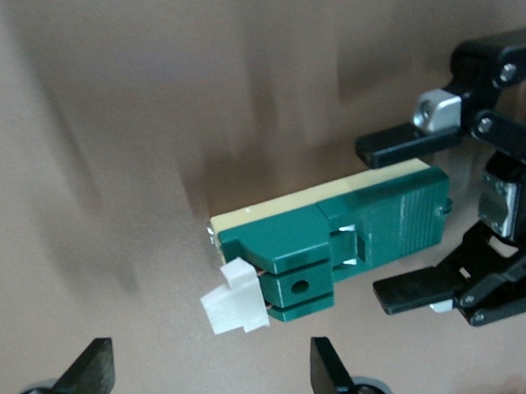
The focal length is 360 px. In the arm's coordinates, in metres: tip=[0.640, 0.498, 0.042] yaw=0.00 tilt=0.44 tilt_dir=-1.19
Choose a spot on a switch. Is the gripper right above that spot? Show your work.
Switch: pixel (342, 241)
Spot straight below the gripper: (199, 280)
Offset right in the picture ≈ 0.070 m
Offset up in the picture ≈ 0.036 m
Picture right, in the arm's axes = (cos(yaw), sin(yaw)) = (cos(0.00), sin(0.00)) = (1.000, 0.000)
Picture up, in the arm's axes = (-sin(yaw), cos(yaw)) = (0.000, 1.000)
Move = offset right × picture right + offset up × picture up = 0.070 × (1.000, 0.000) + 0.036 × (0.000, 1.000) = (0.070, 0.036) m
Target = tip + move = (0.640, 0.498) + (0.070, 0.036) = (0.710, 0.534) m
Length of the move = √(0.070² + 0.036²) = 0.079 m
Lined up (within 0.02 m)? 0.079 ≥ 0.02, so no
